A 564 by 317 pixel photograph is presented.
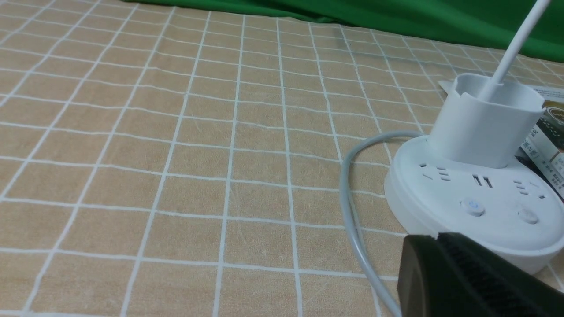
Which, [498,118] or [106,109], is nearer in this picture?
[498,118]

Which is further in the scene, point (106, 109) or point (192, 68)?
point (192, 68)

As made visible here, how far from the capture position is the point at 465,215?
28.9 centimetres

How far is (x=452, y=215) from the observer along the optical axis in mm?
288

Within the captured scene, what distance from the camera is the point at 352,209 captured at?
328 mm

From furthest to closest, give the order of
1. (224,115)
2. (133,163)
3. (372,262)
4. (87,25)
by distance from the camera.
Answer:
1. (87,25)
2. (224,115)
3. (133,163)
4. (372,262)

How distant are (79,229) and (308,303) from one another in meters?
0.17

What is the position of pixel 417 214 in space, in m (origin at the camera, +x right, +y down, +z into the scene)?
(0.101, 0.038, 0.301)

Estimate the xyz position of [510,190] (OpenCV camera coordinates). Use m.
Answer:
(0.181, 0.022, 0.319)

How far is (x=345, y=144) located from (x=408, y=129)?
0.09m

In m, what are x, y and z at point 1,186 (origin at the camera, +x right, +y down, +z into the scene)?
(-0.216, 0.018, 0.305)

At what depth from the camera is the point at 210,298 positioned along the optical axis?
0.25 meters

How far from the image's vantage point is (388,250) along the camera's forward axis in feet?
0.98

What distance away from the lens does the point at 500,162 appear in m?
0.34

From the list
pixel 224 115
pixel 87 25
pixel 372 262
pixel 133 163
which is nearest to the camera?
pixel 372 262

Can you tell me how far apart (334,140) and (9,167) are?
289 mm

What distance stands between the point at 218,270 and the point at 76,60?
0.35 metres

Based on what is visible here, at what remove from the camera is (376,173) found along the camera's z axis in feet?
1.22

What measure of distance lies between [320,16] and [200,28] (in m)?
0.21

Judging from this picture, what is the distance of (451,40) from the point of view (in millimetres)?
675

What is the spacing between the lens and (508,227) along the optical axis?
0.28 meters

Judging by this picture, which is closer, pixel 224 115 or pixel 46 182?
pixel 46 182

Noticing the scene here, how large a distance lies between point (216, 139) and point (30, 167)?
0.15 metres
